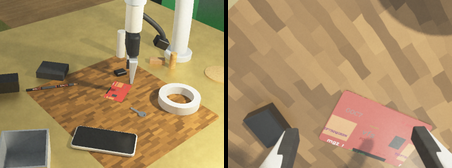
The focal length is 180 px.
the block @ (267, 124) z distance from camera = 13.7 cm.
the card @ (371, 129) z distance from camera = 15.5 cm.
the surface at (232, 29) z distance from camera = 11.8 cm.
